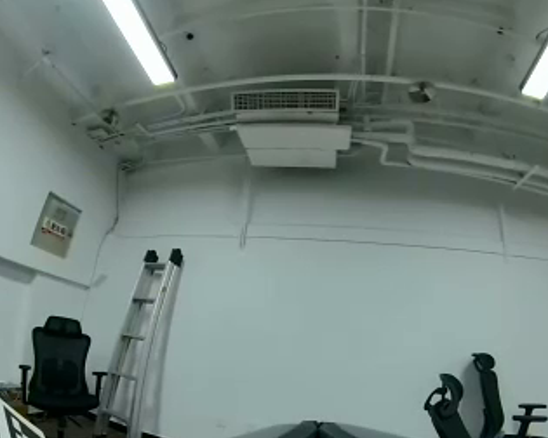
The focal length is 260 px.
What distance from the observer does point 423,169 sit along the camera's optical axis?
12.691 feet

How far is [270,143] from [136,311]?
292.3 centimetres

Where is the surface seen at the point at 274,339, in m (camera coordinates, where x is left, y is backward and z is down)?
(0.026, -3.014, 1.440)

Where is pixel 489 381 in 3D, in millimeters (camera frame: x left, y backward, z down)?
(-2352, -1973, 1628)

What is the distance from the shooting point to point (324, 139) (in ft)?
11.000

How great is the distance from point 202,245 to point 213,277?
544 mm

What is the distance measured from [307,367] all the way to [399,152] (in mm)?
3114

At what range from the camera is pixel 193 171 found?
4808 millimetres

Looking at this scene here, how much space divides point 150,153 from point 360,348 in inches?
186.16

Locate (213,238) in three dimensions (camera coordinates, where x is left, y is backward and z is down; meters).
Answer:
(0.892, -3.978, 0.274)

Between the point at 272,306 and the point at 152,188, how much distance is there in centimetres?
316.6

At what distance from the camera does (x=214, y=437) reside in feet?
8.296

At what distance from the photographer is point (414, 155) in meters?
3.137

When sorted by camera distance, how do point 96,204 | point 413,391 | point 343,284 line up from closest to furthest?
point 413,391
point 343,284
point 96,204

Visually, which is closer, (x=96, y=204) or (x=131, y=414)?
(x=131, y=414)

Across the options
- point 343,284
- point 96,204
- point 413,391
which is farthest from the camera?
point 96,204

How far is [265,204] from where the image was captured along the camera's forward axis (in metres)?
4.092

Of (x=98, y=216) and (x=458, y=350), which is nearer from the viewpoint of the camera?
(x=458, y=350)

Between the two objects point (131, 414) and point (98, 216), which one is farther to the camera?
point (98, 216)

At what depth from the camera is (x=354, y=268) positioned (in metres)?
3.265

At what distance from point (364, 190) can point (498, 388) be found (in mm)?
3150

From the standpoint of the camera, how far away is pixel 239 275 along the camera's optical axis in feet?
11.724

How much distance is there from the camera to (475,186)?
3545mm
